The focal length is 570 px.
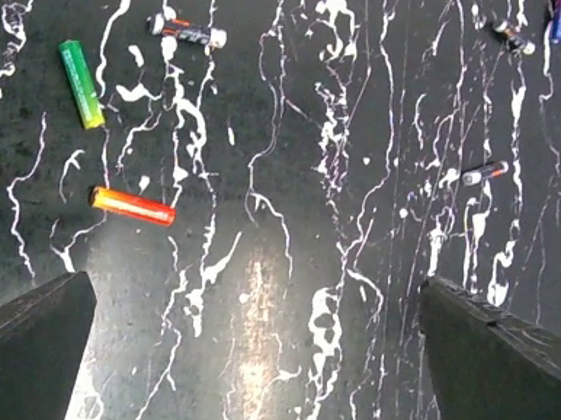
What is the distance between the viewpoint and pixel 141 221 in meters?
0.30

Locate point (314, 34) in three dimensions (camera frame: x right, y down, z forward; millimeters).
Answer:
(21, -112, 361)

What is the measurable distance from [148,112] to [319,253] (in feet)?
0.46

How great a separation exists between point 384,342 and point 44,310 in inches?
12.34

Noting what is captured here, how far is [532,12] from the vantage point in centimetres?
47.9

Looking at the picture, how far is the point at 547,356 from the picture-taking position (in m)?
0.09

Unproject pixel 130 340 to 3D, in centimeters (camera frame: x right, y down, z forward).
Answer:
(-8.1, 7.0, 29.9)

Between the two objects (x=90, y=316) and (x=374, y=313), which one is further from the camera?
(x=374, y=313)

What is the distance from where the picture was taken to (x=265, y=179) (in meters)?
0.34

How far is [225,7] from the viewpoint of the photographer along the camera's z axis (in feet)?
1.08

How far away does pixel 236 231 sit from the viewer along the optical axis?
0.33m

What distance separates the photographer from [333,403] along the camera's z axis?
14.65 inches

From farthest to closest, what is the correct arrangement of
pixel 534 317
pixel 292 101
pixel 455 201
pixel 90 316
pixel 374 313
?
pixel 534 317
pixel 455 201
pixel 374 313
pixel 292 101
pixel 90 316

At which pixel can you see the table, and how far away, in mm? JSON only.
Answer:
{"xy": [255, 294], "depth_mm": 340}

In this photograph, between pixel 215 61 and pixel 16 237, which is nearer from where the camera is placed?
pixel 16 237

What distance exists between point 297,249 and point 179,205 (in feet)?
0.27

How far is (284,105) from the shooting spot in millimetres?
349

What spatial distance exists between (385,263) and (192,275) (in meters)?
0.14
